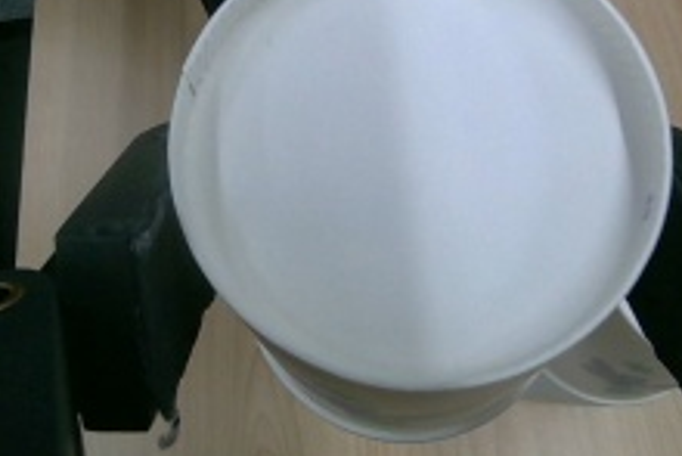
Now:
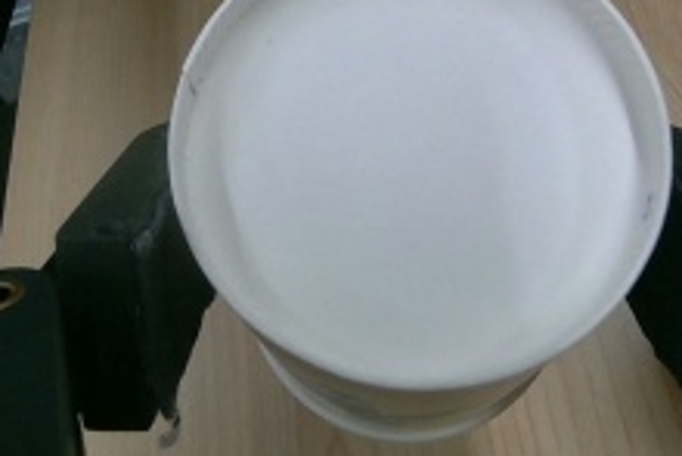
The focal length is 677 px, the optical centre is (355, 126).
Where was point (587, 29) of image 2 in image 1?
moved
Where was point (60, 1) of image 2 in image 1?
out of view
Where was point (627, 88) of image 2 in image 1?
moved
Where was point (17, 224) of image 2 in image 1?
[37, 184]
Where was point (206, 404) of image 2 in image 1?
hidden
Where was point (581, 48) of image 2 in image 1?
moved
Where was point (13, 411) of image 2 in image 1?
on the gripper
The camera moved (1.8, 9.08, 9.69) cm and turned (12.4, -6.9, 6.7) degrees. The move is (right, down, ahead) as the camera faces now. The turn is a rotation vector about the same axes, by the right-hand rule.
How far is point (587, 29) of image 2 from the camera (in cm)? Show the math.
Match in image 1: it moved, so can't triangulate
Depth ≈ 8.2 cm
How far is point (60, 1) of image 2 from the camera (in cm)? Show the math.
Match in image 1: out of view, so can't triangulate
Depth ≈ 35.0 cm
